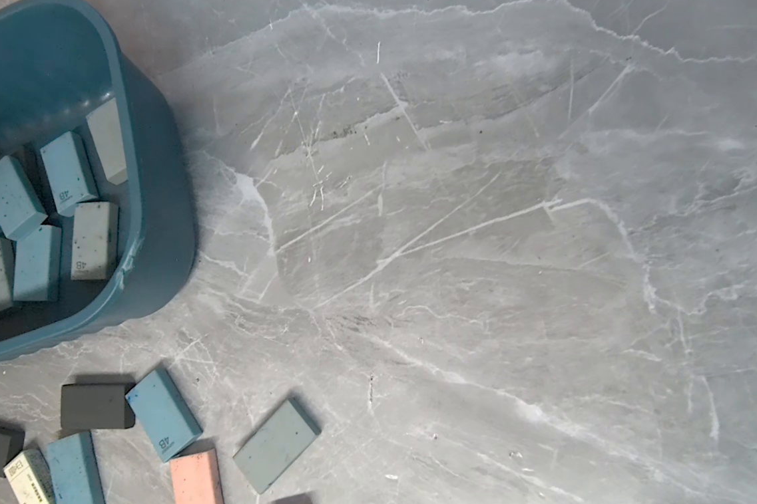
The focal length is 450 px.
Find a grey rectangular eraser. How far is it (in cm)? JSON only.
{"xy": [285, 435], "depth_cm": 24.1}
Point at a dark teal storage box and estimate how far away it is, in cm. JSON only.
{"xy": [10, 81], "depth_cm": 26.8}
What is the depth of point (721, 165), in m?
0.218
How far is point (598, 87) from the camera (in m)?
0.232
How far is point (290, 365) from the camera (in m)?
0.254
